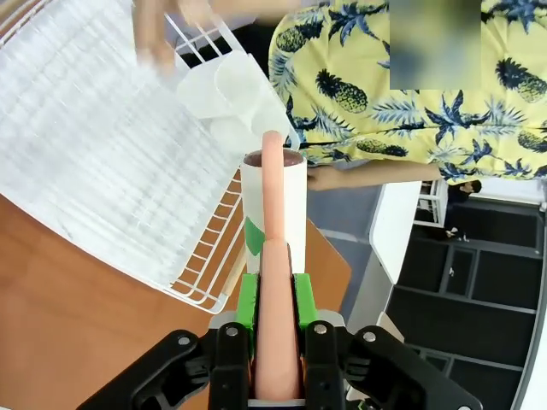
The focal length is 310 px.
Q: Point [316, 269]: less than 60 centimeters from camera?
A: No.
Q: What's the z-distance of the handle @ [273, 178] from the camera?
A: 14.9 centimeters.
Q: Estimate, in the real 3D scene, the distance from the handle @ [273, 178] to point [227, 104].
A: 25.1 centimeters.
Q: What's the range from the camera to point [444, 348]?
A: 384.1 centimeters.
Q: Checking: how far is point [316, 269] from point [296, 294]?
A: 76.8 centimeters.
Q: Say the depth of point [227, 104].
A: 36.6 centimeters.
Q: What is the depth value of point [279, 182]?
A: 15.0 centimeters.
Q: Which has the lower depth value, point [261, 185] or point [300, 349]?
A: Point [300, 349].
